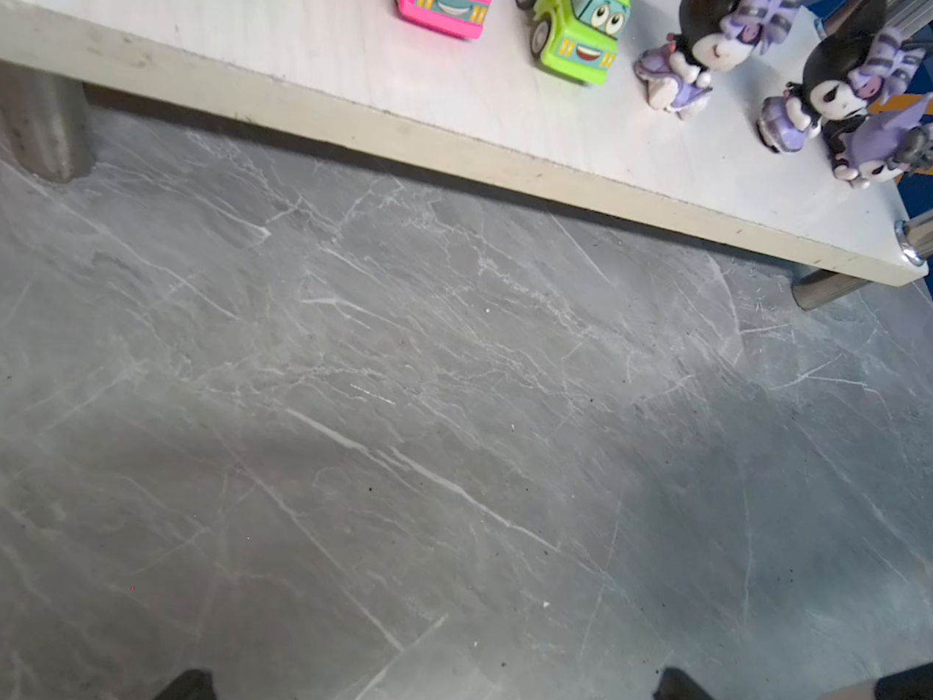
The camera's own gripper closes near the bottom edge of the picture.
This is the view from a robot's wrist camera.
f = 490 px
**How much should the hand move in the plane perpendicular to the gripper's axis to point right at the chrome leg at (39, 99), in mm?**
Left: 109mm / up: 100mm

**gripper pushed 210mm where it points... still short of the chrome leg at (39, 99)?**
No

